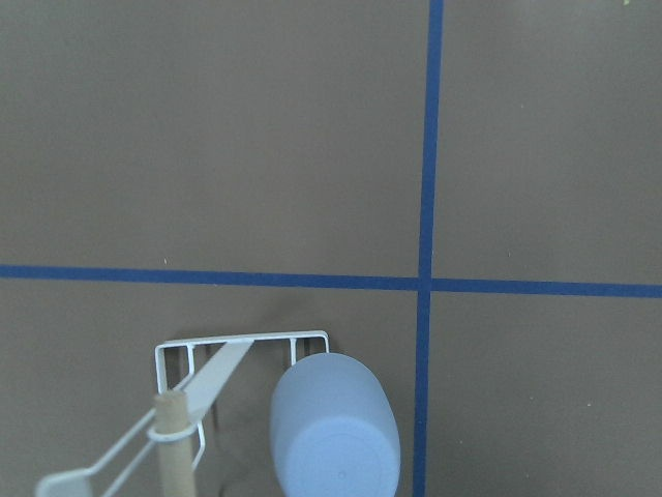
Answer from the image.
Can you tell me which is farther away, the cup at pixel <333, 434> or the point at <304, 237>? Answer: The point at <304, 237>
Is the point at <495, 103> less than 230 millimeters from the camera? Yes or no? Answer: No
Distance, the cup at pixel <333, 434> to the point at <388, 287>? Answer: Approximately 159 millimeters
